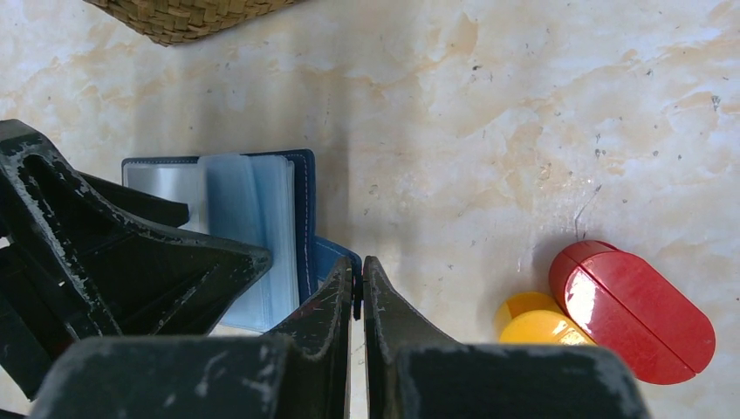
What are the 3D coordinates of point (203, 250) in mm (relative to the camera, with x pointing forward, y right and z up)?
(155, -69, -16)

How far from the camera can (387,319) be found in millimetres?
85

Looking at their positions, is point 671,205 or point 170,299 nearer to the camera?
point 170,299

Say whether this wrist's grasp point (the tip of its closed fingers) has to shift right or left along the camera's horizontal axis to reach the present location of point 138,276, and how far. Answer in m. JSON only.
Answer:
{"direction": "left", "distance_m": 0.079}

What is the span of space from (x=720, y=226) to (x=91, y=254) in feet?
0.843

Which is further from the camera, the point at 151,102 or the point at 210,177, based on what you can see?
the point at 151,102

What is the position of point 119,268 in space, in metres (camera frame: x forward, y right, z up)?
(0.126, -0.085, -0.019)

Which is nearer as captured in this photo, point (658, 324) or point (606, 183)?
point (658, 324)

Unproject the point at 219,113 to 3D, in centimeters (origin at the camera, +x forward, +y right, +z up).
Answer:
(23.1, -9.3, 6.1)

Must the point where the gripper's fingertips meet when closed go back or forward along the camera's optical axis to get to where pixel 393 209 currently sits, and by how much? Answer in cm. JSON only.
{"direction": "forward", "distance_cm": 6.1}

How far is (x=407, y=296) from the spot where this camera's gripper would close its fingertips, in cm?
7.3

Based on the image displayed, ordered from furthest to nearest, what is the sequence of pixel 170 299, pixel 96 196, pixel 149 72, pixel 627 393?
1. pixel 149 72
2. pixel 170 299
3. pixel 96 196
4. pixel 627 393

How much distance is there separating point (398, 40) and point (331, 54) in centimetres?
3.8

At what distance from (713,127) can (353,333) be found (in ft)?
0.623

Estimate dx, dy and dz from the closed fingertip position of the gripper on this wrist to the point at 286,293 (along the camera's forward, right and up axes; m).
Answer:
(0.044, -0.039, -0.021)

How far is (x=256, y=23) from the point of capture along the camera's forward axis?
22.0 centimetres

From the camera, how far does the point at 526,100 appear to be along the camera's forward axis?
0.621 feet

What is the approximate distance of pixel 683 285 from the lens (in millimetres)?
179

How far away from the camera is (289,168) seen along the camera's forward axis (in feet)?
0.619

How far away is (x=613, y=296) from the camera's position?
0.158 meters

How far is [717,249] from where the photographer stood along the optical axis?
17.5 cm

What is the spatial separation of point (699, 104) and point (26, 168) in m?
0.252

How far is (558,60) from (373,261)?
5.44 inches

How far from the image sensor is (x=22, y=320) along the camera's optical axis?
0.118m

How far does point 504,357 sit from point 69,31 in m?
0.336

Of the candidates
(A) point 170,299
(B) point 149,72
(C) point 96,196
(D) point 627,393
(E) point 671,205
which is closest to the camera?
(D) point 627,393

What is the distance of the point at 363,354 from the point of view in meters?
0.116
